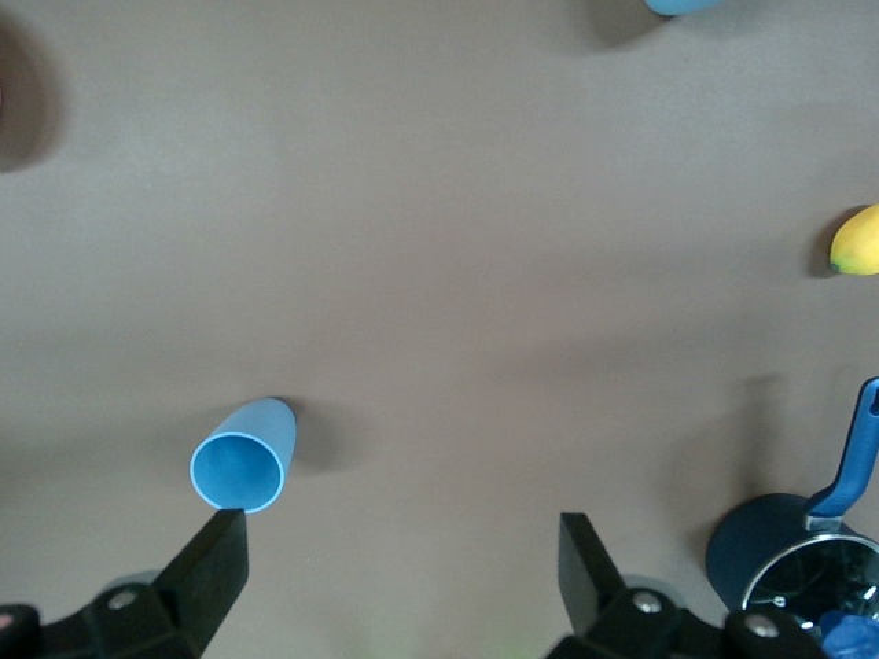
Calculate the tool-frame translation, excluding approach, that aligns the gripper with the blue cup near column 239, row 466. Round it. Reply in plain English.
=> The in-plane displacement from the gripper axis to the blue cup near column 239, row 466 amounts to 18 centimeters to the left and 11 centimeters down.
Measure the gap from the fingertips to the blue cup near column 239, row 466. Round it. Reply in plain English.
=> From the end effector fingertips to the blue cup near column 239, row 466 it is 39 centimeters.
